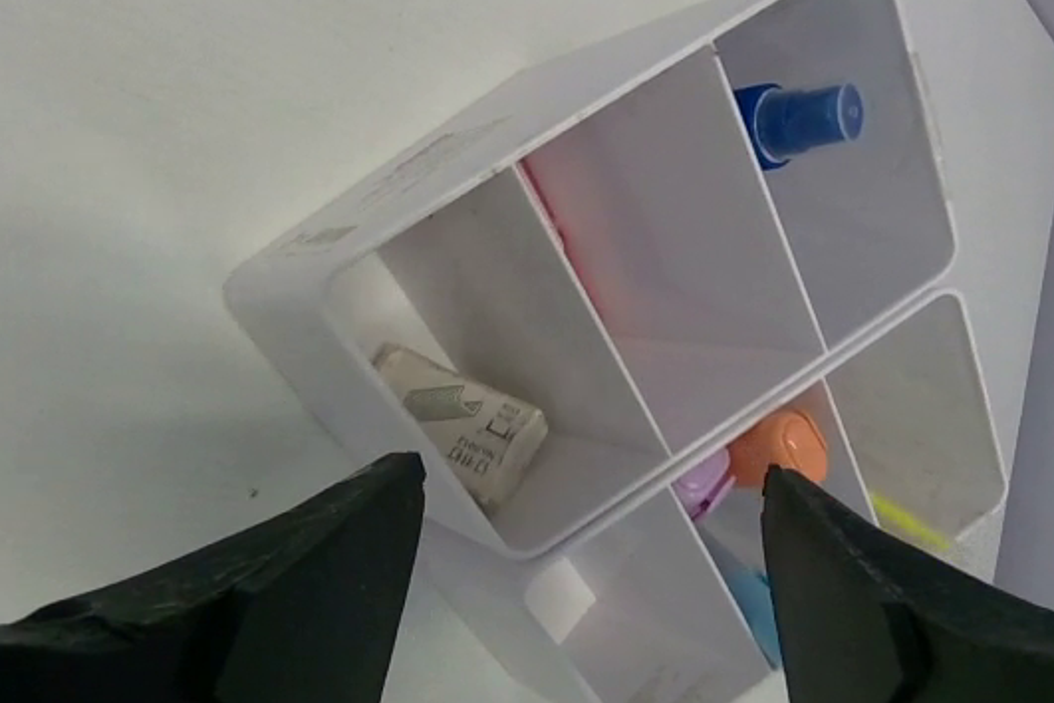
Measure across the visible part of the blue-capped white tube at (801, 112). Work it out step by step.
True size ≈ 2.8 cm
Endpoints: (747, 132), (859, 91)
Size in the image = √((859 - 747)² + (132 - 91)²) = 119 px
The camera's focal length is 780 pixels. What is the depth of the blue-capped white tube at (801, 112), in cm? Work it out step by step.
Distance = focal length × true size / size in the image = 780 × 2.8 / 119 = 18.4 cm
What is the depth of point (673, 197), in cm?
21.9
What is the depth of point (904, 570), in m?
0.09
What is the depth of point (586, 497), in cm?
21.9
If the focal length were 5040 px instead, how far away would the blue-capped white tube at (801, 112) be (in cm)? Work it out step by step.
Distance = focal length × true size / size in the image = 5040 × 2.8 / 119 = 118.6 cm
